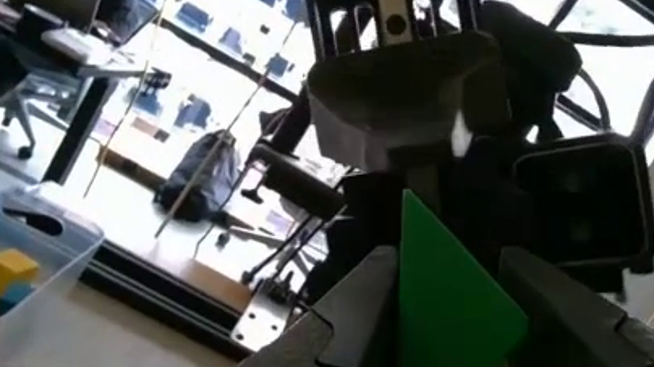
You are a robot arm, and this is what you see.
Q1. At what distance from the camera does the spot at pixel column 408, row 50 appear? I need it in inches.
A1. Depth: 6.2 in.

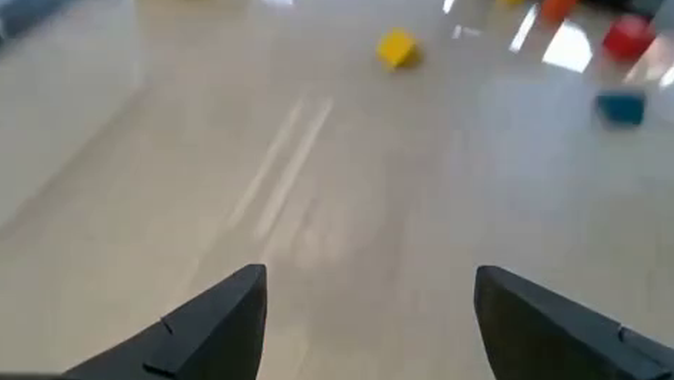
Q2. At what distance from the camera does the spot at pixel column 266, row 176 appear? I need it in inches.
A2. Depth: 12.8 in.

